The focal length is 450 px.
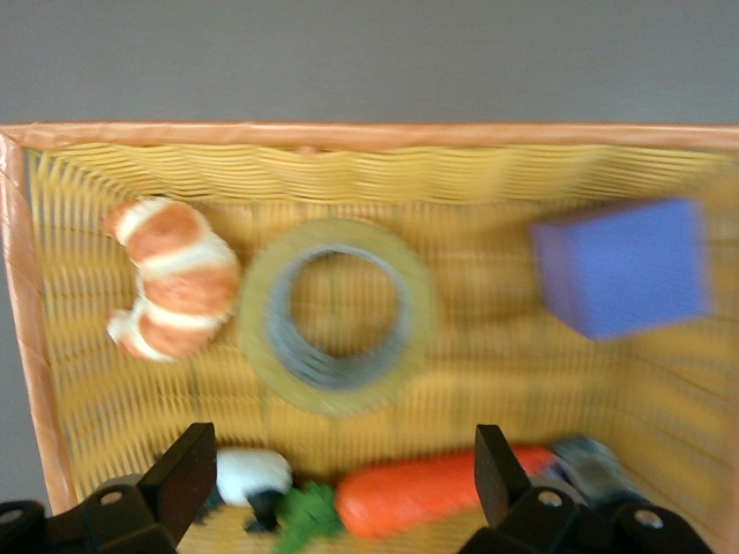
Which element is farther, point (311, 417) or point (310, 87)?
point (311, 417)

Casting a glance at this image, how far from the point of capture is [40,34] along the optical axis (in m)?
0.27

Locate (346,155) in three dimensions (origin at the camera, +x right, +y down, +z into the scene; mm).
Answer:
(-14, -67, 235)

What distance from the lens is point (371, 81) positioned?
0.27 metres

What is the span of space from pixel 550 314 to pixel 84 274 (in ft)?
0.95

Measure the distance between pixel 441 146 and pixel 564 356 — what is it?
0.540ft

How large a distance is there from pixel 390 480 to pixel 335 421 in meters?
0.05

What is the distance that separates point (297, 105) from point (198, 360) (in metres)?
0.18

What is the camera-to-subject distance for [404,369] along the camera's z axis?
0.25m

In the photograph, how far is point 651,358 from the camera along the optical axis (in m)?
0.28

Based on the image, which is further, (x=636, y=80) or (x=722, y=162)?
(x=636, y=80)

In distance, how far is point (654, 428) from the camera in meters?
0.28

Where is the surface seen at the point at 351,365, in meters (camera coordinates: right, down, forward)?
(-0.014, 0.054, 0.291)

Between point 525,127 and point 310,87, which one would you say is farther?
point 310,87

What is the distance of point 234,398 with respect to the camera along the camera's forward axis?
308 millimetres

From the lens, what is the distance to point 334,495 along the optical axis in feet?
0.96

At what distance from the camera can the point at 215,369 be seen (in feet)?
1.00

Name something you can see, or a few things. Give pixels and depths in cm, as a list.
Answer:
- tray (22, 346): 24.1 cm
